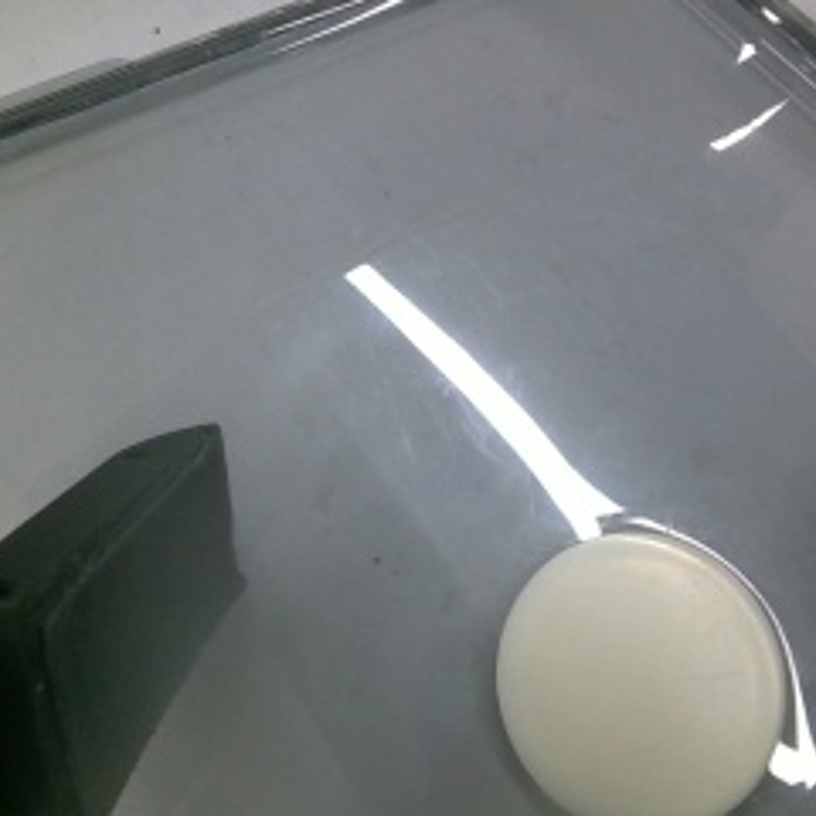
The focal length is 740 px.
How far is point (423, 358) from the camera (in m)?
0.120
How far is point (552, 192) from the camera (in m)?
0.136
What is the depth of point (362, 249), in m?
0.131
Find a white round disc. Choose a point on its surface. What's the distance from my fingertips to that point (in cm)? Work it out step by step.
Where the fingertips would meet: at (564, 450), depth ≈ 11.2 cm
White round disc: at (640, 657), depth ≈ 9.0 cm
Forward = object depth - fingertip depth = 9.0 - 11.2 = -2.2 cm
Right of the fingertips ≈ 0.8 cm
Down from the fingertips ≈ 2.4 cm
Straight-line distance = sqrt(forward^2 + right^2 + down^2) = sqrt((-2.2)^2 + 0.8^2 + 2.4^2) = 3.4 cm
